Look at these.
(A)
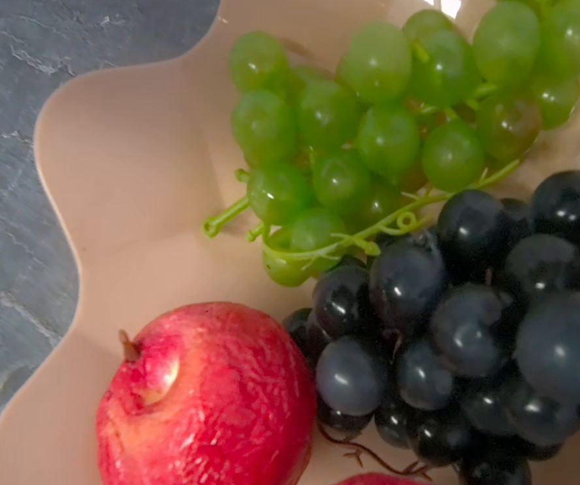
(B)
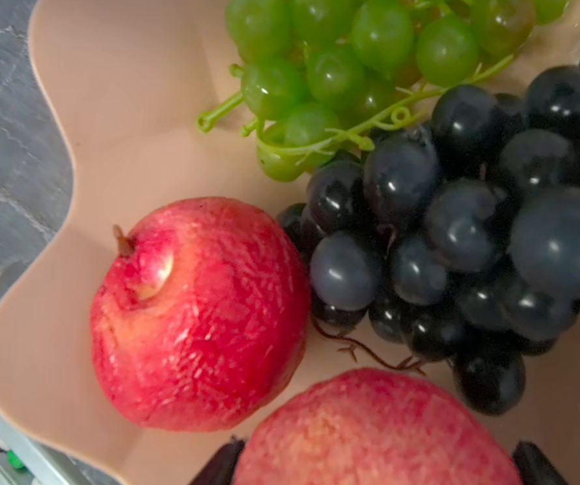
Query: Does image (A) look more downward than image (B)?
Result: no
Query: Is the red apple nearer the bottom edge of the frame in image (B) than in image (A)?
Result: no
